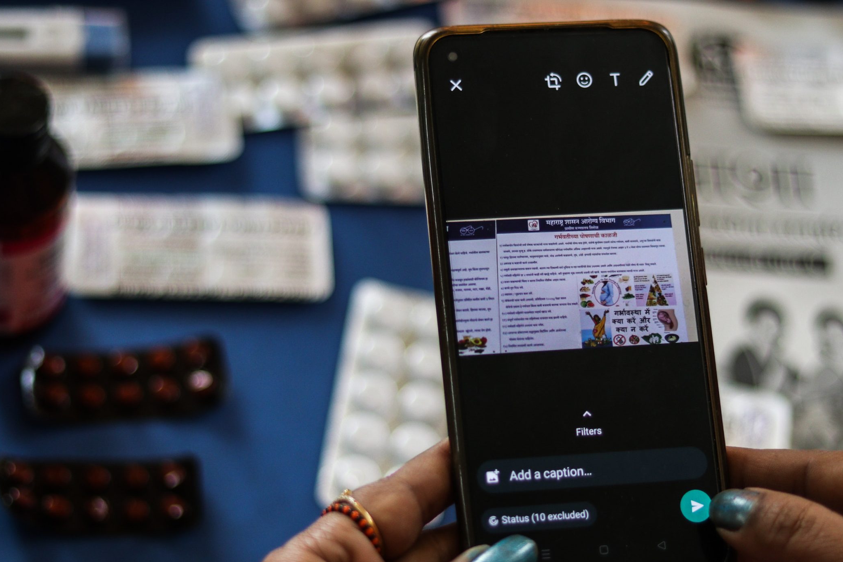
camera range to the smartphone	36.9 centimeters
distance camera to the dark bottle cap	37.7 centimeters
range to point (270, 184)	49.1 centimeters
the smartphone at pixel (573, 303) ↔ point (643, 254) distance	2.6 centimeters
